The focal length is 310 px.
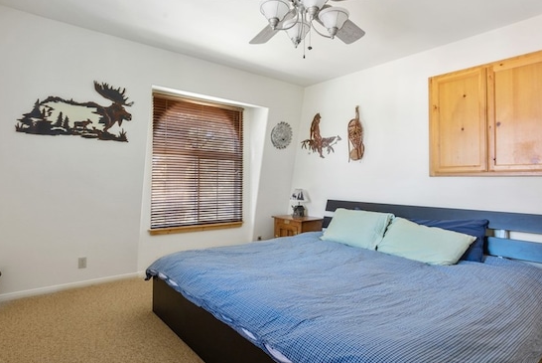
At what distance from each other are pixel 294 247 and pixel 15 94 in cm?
292

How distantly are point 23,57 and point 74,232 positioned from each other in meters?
1.70

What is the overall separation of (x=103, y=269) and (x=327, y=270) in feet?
7.99

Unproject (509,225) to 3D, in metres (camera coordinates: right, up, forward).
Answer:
(2.08, -0.38, 2.81)

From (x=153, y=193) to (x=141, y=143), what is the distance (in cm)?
71

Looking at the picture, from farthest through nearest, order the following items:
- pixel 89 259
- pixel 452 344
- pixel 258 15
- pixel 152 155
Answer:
pixel 152 155 > pixel 89 259 > pixel 258 15 > pixel 452 344

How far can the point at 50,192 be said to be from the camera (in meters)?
2.93

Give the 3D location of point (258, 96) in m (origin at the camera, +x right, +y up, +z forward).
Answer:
(-0.18, 1.18, 4.32)

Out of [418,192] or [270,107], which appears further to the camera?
[270,107]

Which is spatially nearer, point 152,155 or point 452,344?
point 452,344

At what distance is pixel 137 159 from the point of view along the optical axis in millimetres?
3411

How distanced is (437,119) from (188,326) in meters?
3.10

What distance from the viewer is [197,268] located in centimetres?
226

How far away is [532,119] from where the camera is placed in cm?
276

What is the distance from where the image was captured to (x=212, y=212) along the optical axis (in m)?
4.42

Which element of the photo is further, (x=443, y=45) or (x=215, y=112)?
(x=215, y=112)

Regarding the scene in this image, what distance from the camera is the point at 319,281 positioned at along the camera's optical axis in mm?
2121

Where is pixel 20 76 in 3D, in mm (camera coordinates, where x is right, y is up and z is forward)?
(-2253, 946, 2690)

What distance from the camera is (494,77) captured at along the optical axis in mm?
2968

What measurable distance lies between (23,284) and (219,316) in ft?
7.46

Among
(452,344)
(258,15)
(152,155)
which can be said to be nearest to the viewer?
(452,344)

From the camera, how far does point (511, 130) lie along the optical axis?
2.87m

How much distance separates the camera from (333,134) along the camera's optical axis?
437 cm
